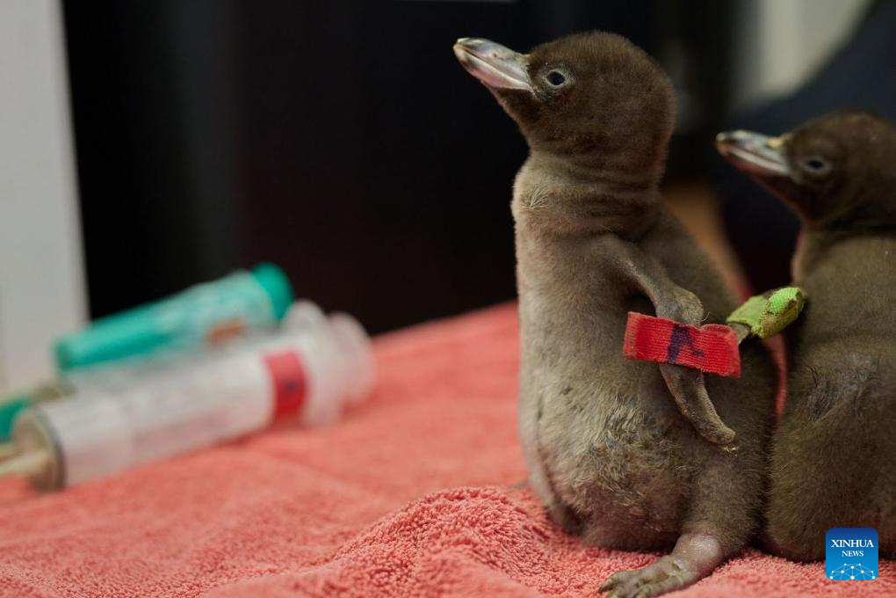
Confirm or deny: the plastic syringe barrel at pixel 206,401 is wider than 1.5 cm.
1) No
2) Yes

2

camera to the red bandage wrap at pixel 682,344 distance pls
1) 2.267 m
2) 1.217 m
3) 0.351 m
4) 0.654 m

3

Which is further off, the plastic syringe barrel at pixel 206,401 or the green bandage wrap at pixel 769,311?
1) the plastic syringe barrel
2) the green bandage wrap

1

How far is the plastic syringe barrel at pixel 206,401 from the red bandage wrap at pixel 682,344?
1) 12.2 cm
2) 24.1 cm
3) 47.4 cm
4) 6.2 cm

2

